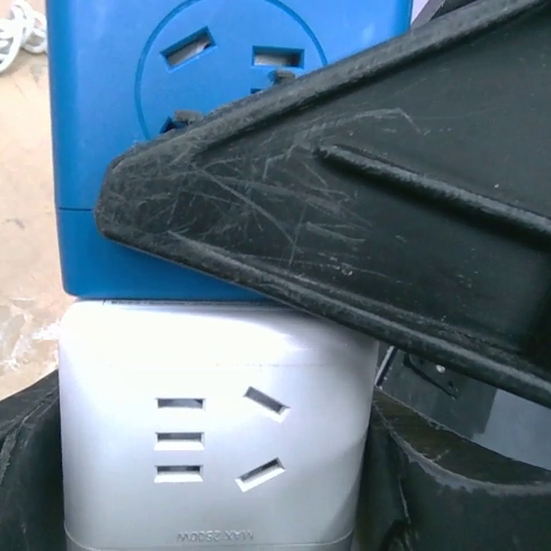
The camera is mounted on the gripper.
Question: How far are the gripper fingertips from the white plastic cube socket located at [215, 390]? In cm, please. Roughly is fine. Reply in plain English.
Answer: The gap between the jaw tips and the white plastic cube socket located at [215, 390] is about 6 centimetres.

